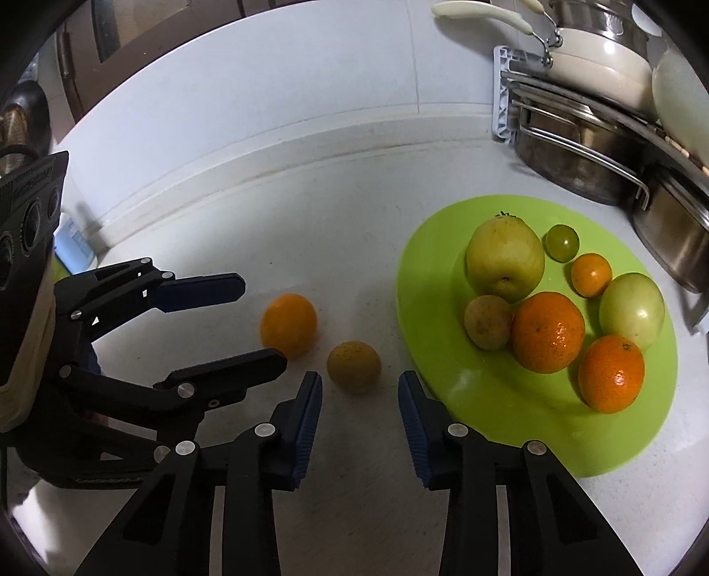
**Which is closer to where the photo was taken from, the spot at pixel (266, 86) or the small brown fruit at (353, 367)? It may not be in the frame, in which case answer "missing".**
That's the small brown fruit at (353, 367).

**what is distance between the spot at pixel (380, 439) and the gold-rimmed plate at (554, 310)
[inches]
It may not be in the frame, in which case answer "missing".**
missing

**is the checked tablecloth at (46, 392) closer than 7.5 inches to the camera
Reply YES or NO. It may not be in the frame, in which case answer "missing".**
missing

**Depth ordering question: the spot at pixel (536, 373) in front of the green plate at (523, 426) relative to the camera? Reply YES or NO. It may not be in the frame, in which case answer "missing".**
NO.

